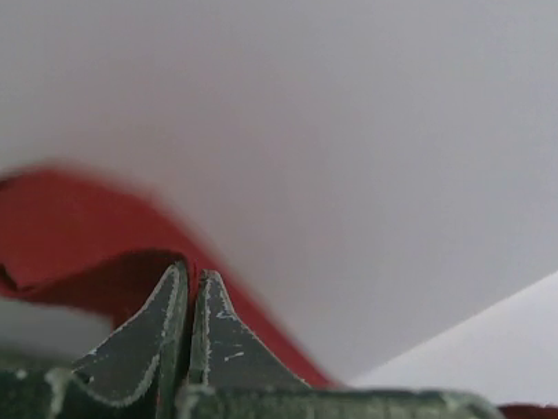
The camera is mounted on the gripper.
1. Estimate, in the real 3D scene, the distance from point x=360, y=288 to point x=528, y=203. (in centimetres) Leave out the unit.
24.7
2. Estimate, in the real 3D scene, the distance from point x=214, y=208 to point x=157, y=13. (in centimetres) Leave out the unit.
23.3
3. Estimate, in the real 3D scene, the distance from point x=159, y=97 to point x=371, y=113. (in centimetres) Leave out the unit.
20.9
